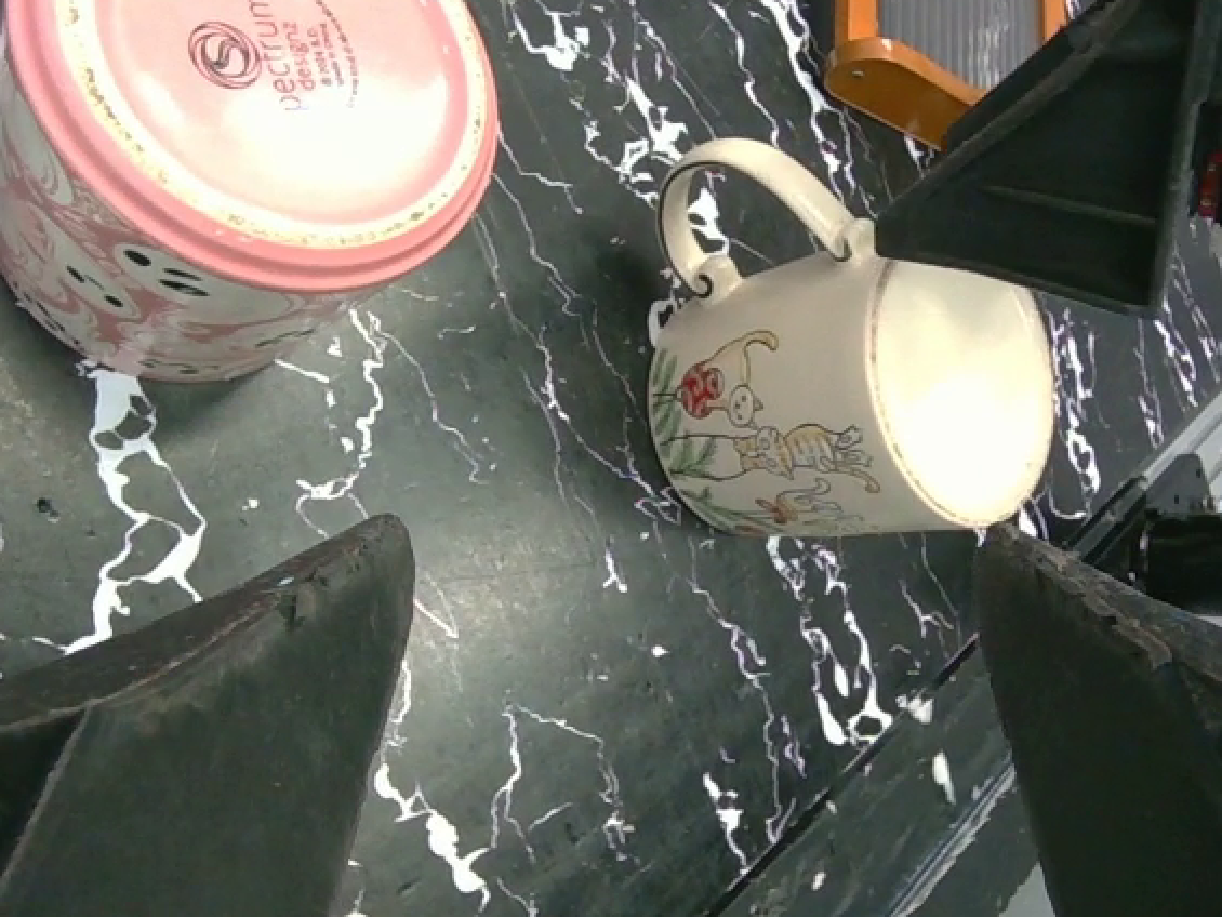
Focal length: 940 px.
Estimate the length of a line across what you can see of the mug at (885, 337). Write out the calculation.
Real span: about 13.8 cm
Edges: (658, 337), (1045, 337)
Span in pixels = 1045 - 658 = 387 px
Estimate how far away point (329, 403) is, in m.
0.281
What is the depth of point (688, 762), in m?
0.351
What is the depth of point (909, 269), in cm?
28.7
